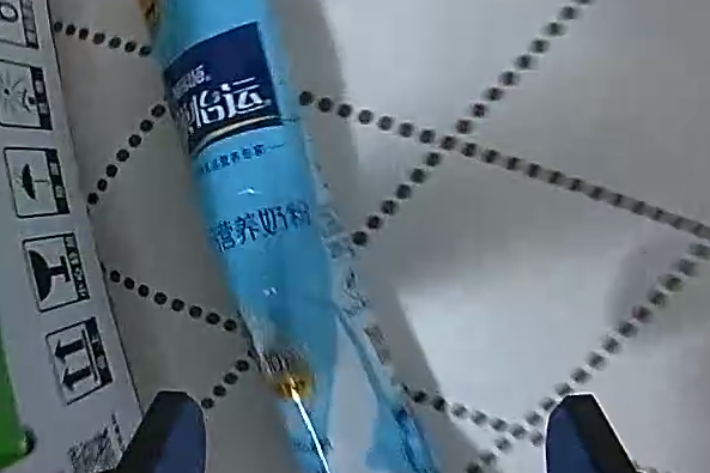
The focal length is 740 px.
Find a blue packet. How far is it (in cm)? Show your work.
Location: (274, 230)
Opposite edges: (236, 297), (353, 256)
Span in the image = sqrt((353 - 236)^2 + (297 - 256)^2) = 124 px
Physical span: about 2.5 cm
Distance from the camera = focal length * physical span / span in the image = 740 * 2.5 / 124 = 14.9 cm
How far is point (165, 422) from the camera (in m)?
0.108
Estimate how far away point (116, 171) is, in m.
0.173
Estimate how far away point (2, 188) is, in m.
0.139
